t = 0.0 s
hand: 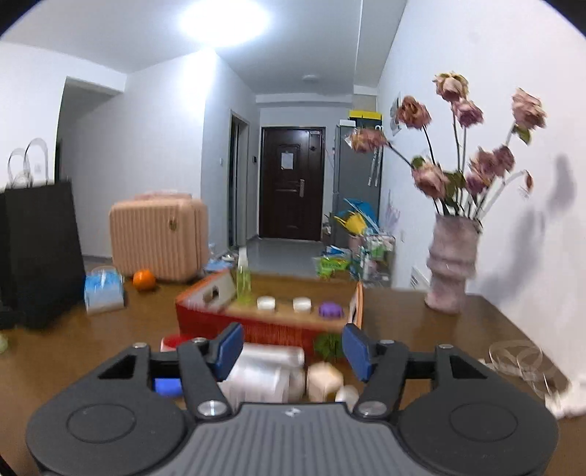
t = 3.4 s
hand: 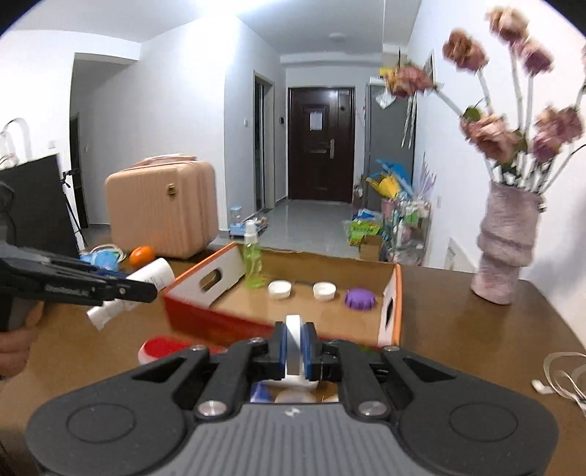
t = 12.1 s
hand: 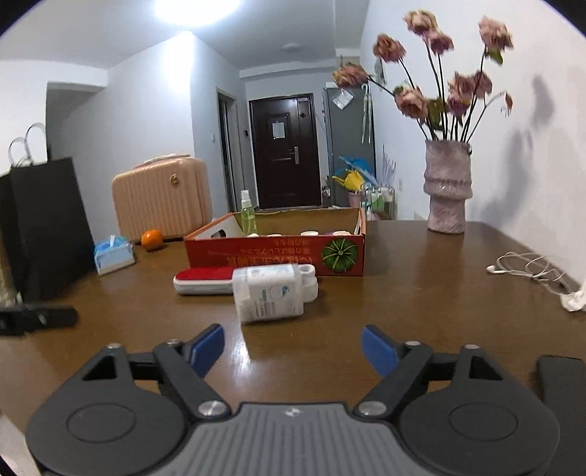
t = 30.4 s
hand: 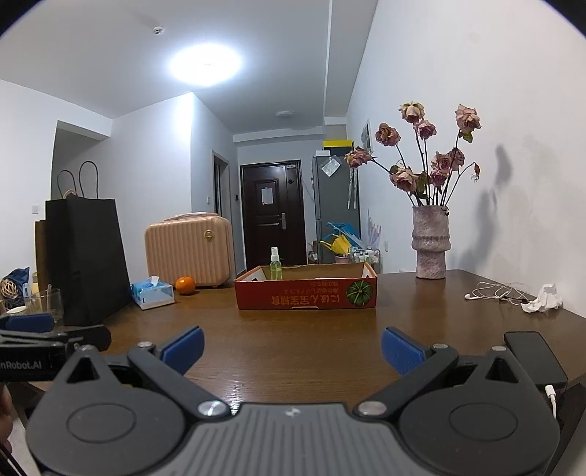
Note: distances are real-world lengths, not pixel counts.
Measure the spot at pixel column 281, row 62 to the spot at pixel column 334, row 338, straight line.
119.8 inches

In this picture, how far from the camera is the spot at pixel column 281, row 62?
94.5 inches

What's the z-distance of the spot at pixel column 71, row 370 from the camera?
2.5 inches

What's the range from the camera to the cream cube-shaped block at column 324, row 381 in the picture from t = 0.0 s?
12.8 inches

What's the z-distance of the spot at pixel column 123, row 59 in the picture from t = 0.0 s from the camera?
82.9 inches

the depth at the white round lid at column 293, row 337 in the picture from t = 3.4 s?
5.5 inches

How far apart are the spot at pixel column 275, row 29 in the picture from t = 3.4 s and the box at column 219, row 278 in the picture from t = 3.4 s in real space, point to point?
149.8 inches

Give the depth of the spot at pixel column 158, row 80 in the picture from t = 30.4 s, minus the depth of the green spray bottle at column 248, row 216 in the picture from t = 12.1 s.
66.5 inches

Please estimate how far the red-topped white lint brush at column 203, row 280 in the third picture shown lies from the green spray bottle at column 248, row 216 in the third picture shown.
10.3 inches

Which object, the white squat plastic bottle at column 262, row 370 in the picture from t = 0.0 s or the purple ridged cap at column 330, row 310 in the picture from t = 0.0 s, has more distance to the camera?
the purple ridged cap

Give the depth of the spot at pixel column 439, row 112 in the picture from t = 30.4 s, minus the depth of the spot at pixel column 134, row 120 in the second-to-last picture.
-64.8 inches

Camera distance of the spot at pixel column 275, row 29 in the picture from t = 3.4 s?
103.9 inches

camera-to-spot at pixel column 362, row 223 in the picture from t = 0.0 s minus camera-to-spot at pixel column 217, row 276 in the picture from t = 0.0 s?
83.2 inches

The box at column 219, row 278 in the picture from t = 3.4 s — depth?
19.7 inches

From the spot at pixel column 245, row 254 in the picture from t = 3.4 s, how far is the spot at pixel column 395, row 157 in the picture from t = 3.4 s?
108.1 inches

